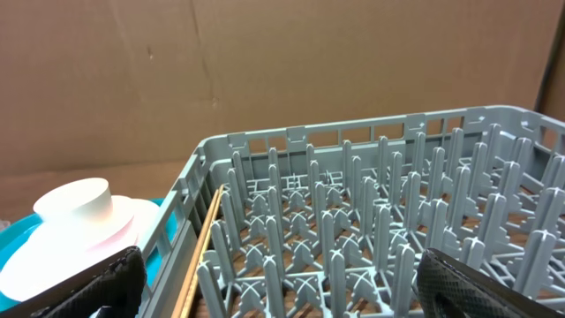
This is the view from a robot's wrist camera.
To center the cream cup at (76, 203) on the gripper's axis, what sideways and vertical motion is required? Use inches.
The alignment correction needed for the cream cup at (76, 203) in the gripper's own frame is 9.2 inches to the left and 4.4 inches down.
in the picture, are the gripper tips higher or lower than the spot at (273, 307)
In the picture, the gripper tips appear higher than the spot at (273, 307).
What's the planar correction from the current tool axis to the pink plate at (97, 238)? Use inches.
In the gripper's own frame, pointing the fingers straight at the pink plate at (97, 238) calls for a shift of 8.3 inches to the left and 5.9 inches down.
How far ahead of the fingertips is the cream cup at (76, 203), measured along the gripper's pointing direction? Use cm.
Moving straight along its axis, the tool tip reaches the level of the cream cup at (76, 203) after 19.9 centimeters.
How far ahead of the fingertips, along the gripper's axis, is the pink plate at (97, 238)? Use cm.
The forward distance from the fingertips along the tool axis to the pink plate at (97, 238) is 18.5 centimeters.
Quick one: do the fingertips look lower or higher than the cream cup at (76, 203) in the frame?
In the frame, the fingertips appear lower than the cream cup at (76, 203).
